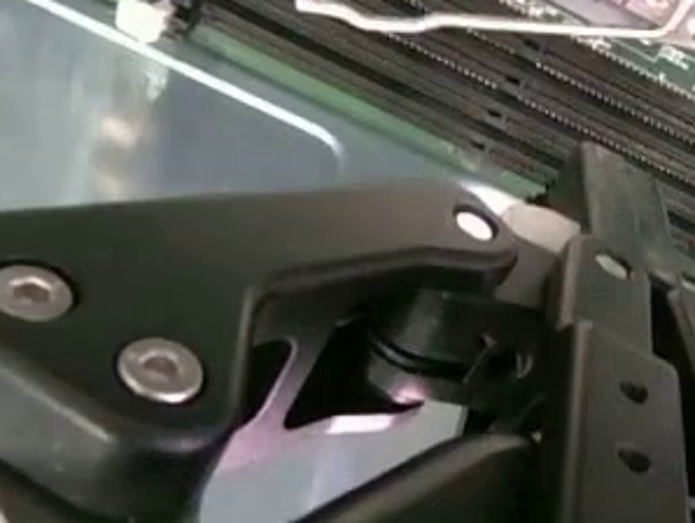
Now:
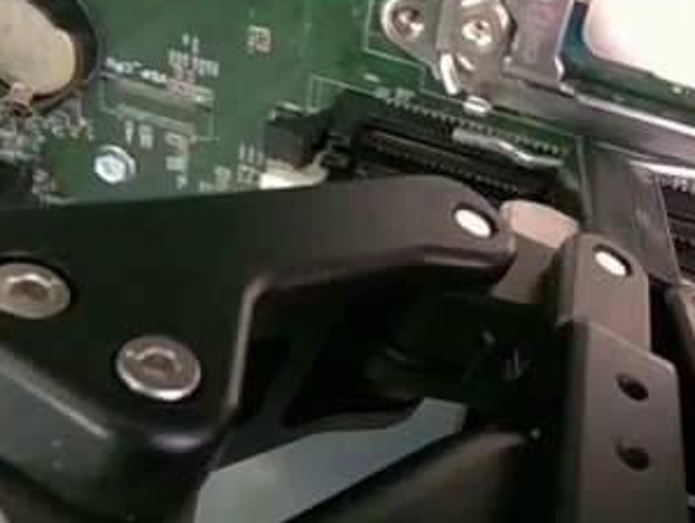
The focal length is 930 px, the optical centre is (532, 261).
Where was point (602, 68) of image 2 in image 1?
out of view
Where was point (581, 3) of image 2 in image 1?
out of view
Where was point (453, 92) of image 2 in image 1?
out of view
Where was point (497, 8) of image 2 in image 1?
out of view
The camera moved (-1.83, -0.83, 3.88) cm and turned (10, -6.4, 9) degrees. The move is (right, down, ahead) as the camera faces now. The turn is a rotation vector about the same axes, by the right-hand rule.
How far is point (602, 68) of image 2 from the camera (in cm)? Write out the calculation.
Same point in image 1: out of view, so can't triangulate
Depth ≈ 14.8 cm
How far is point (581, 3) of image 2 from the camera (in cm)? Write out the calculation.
Same point in image 1: out of view, so can't triangulate
Depth ≈ 14.1 cm
